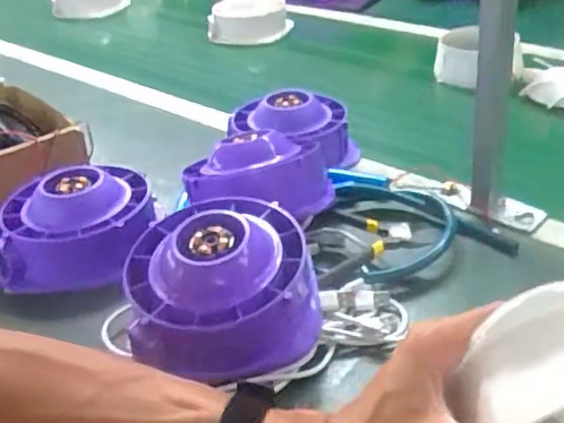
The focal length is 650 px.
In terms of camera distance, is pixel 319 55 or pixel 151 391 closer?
pixel 151 391

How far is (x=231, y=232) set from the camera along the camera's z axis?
0.473m

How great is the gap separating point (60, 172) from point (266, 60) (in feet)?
1.850

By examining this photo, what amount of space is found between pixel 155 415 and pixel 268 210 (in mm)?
208

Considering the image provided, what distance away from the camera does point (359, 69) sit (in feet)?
3.390

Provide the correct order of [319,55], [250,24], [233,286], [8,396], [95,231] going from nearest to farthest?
[8,396] → [233,286] → [95,231] → [319,55] → [250,24]

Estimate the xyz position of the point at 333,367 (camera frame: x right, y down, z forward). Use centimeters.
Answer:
(3.8, 11.2, 47.8)

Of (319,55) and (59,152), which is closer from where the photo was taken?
(59,152)

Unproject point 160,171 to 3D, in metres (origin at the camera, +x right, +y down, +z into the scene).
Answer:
(-0.160, -0.054, 0.877)

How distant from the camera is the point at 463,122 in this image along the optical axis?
0.817 m

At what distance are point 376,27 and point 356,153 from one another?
50.6 cm

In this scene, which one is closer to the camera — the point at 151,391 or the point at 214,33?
the point at 151,391

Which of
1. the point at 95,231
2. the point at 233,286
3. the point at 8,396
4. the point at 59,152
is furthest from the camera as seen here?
the point at 59,152

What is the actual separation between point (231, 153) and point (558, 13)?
86.4cm

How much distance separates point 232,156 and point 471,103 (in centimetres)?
40.5

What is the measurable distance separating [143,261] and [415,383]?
0.816 ft

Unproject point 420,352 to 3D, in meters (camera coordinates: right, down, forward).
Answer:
(0.067, 0.068, 0.317)

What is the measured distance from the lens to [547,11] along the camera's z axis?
46.53 inches

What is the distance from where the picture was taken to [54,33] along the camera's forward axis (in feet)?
4.438

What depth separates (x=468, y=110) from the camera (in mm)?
851

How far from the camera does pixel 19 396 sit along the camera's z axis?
13.17 inches

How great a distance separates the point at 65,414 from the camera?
334mm

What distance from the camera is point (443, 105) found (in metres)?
0.873
